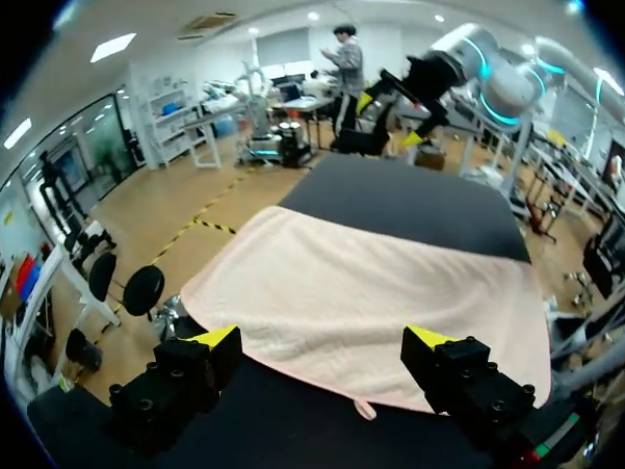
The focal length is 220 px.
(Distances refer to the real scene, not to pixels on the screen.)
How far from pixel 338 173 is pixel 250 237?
35.0cm

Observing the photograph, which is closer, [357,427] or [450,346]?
[450,346]

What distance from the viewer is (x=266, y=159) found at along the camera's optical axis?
7.652 feet

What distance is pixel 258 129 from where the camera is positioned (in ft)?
7.589

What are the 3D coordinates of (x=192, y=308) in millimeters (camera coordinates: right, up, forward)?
(-203, -122, 319)

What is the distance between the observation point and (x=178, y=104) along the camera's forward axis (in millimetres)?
2658

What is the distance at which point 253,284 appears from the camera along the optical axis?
36.7cm

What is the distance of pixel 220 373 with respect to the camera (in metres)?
0.073

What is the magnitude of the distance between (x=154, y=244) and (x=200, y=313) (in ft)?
5.868

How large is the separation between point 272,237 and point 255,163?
7.396 ft

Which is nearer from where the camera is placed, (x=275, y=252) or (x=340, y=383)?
(x=340, y=383)

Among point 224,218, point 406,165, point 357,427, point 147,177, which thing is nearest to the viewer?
point 357,427

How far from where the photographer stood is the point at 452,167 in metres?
2.089

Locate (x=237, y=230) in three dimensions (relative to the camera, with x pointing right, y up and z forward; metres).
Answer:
(-0.575, 0.035, 1.629)

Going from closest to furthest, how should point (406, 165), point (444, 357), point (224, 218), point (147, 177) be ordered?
point (444, 357), point (406, 165), point (224, 218), point (147, 177)

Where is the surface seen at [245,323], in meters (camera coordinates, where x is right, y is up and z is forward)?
(-0.102, -0.135, 0.305)

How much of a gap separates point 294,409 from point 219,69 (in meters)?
4.623

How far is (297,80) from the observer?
343.8 centimetres

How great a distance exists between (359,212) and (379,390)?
37.6 centimetres

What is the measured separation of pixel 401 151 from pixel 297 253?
7.390 feet

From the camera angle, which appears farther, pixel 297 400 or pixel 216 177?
pixel 216 177

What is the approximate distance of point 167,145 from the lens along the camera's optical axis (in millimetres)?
2845

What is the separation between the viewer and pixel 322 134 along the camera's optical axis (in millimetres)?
3005
